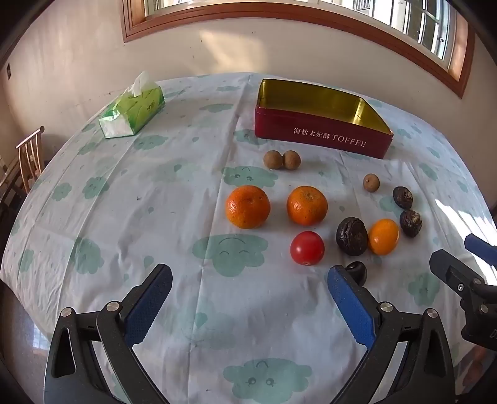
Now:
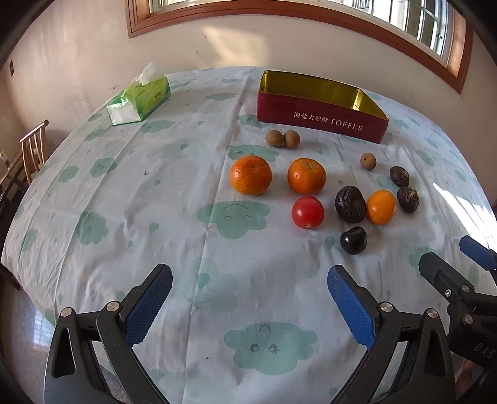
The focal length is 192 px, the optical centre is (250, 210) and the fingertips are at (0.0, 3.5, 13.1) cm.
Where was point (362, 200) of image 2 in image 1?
[364, 232]
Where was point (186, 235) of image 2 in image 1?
[182, 271]
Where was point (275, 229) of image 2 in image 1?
[273, 265]
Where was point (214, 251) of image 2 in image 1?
[210, 290]
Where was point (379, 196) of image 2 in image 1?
[382, 227]
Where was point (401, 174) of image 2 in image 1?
[405, 195]
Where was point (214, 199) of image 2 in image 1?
[209, 232]
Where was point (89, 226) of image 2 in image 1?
[84, 254]
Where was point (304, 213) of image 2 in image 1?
[303, 250]
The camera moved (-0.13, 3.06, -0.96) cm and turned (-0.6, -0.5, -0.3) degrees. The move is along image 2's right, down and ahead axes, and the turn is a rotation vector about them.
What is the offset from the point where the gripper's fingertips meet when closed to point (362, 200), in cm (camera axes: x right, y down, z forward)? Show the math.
Same point in image 1: (364, 232)
Lens distortion: too large to triangulate
Estimated depth ~ 17.4 cm
Right of the camera ~ 11.7 cm
Down from the camera ~ -1.0 cm
From the fingertips = (right, down, depth) - fingertips = (11.7, -1.0, 17.4) - (0.0, 3.5, 13.1) = (11.7, -4.5, 4.3) cm
Between the fingers? no
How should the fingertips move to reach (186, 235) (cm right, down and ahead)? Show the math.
Same point in image 1: (182, 271)
Lens distortion: too large to triangulate
Estimated depth ~ 17.2 cm
Right of the camera ~ -6.0 cm
Down from the camera ~ 2.3 cm
From the fingertips = (right, down, depth) - fingertips = (-6.0, 2.3, 17.2) - (0.0, 3.5, 13.1) = (-6.0, -1.2, 4.1) cm
Between the fingers? no
